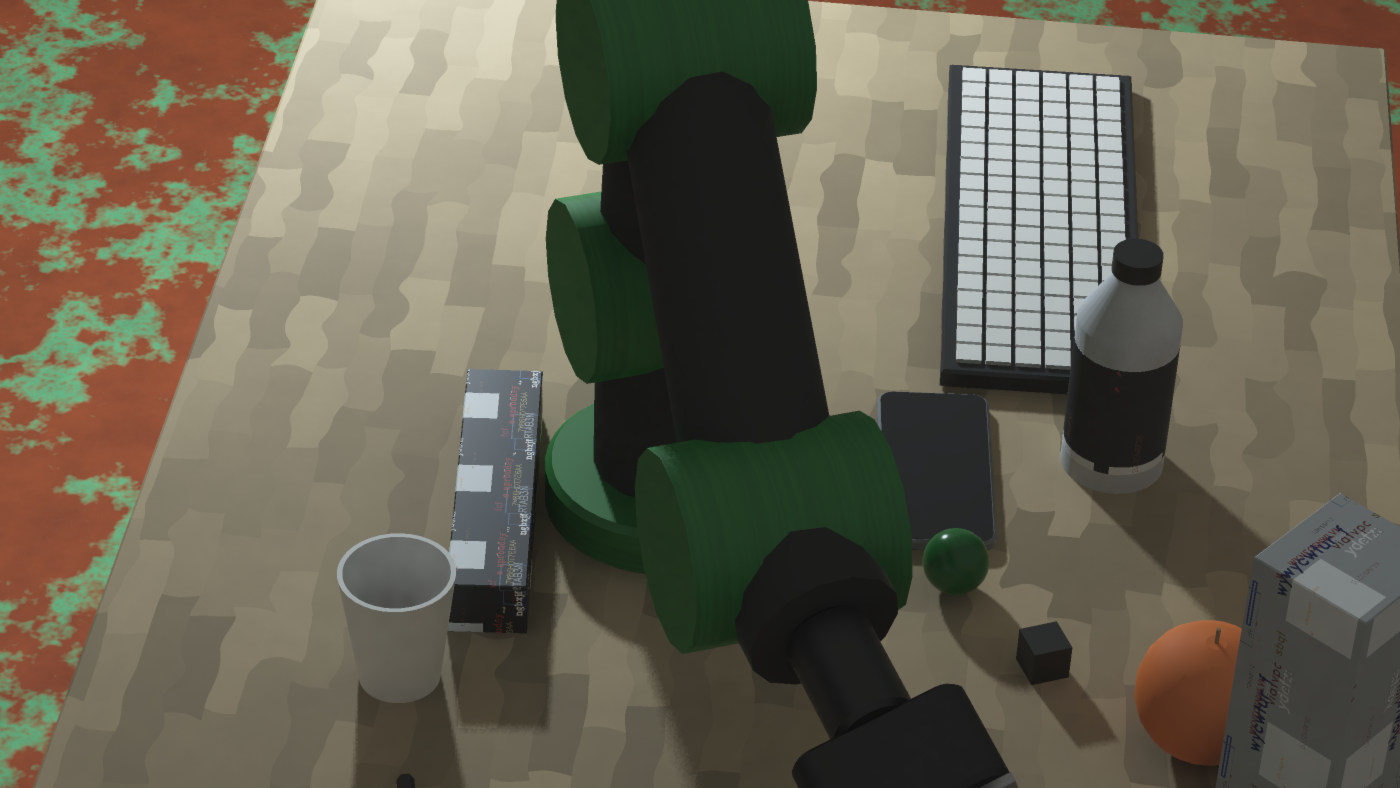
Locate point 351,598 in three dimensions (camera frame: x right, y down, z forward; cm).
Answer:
(-19.5, 11.4, 202.4)

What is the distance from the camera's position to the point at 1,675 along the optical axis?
9.750ft

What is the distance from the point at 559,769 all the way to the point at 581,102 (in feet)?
1.227

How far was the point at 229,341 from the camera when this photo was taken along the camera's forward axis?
2.332 meters

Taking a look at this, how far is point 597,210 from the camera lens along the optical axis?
6.789 feet

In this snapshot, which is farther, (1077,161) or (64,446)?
(64,446)

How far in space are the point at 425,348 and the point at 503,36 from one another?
37.2cm

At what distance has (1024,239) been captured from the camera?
7.927 feet

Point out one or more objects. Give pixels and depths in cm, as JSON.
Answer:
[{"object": "phone", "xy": [942, 461], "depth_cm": 224.5}, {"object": "cup", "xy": [397, 613], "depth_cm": 201.7}]

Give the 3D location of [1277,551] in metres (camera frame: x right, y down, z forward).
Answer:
(0.302, 0.082, 1.894)

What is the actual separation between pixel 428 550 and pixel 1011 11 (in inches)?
73.92

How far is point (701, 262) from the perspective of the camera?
1.909m

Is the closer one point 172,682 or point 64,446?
point 172,682

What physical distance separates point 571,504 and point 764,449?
1.048ft

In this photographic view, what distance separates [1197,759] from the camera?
2024 mm

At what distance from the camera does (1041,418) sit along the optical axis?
7.527ft

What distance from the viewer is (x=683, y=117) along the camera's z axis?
76.24 inches

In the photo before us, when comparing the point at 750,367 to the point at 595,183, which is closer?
the point at 750,367
